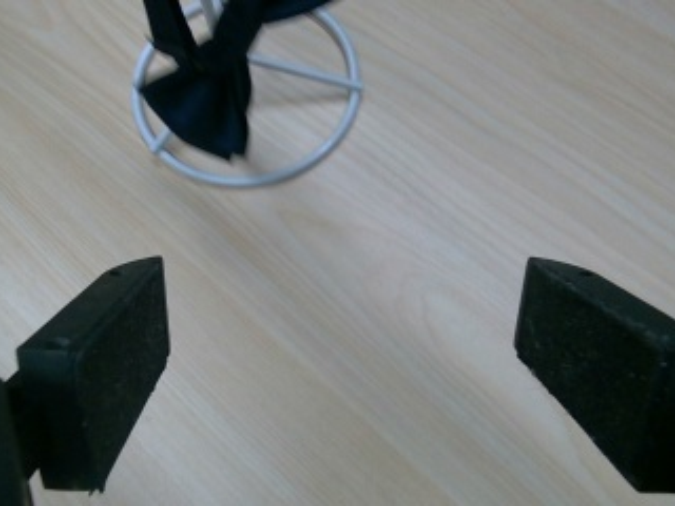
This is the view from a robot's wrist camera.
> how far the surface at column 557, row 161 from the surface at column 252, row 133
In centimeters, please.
17.3 centimeters.
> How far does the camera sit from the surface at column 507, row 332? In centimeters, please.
23.5 centimeters.
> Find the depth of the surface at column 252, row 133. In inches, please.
10.3 inches.
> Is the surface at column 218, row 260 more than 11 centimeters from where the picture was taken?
Yes.
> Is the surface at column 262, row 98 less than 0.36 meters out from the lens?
Yes.
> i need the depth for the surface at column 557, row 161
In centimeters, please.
26.4 centimeters.
